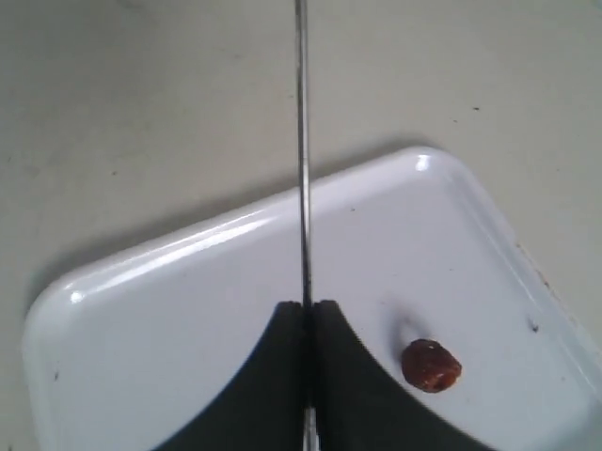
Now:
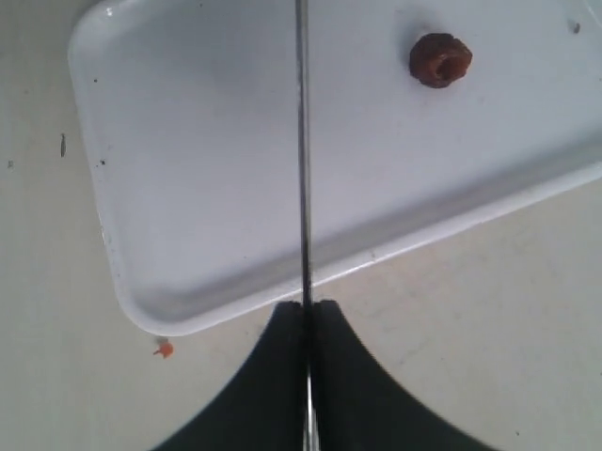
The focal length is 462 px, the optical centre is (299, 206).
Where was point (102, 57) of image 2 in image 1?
[62, 344]
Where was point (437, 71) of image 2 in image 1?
[434, 387]
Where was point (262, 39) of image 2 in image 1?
[249, 325]
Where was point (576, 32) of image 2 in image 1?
[535, 330]
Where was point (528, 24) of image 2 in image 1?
[495, 322]
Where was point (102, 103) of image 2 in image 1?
[62, 406]
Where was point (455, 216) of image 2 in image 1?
out of view
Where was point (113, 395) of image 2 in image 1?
out of view
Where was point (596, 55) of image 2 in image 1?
[556, 356]
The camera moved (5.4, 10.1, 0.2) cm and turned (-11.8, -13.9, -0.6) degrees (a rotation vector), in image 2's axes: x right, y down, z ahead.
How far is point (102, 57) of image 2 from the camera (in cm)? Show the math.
In image 1: (62, 344)
Lens distortion: small
Without the rotation = (62, 344) rotated by (11.8, 13.9, 0.6) degrees = (195, 236)
Shift in y = 236 − 57 = 179 px
Pixels from centre = 236 − 206 = 30 px
Depth = (focal length × move down − pixels from centre × move ahead) / shift = (462 × 10.1 − 30 × 0.2) / 179 = (4666.2 − 6) / 179 = 4660.2 / 179 = 26.0 cm
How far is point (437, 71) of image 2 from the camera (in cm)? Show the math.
In image 1: (434, 387)
Lens distortion: small
Without the rotation = (434, 387) rotated by (11.8, 13.9, 0.6) degrees = (553, 299)
Shift in y = 299 − 71 = 228 px
Pixels from centre = 299 − 206 = 93 px
Depth = (focal length × move down − pixels from centre × move ahead) / shift = (462 × 10.1 − 93 × 0.2) / 228 = (4666.2 − 18.6) / 228 = 4647.6 / 228 = 20.4 cm
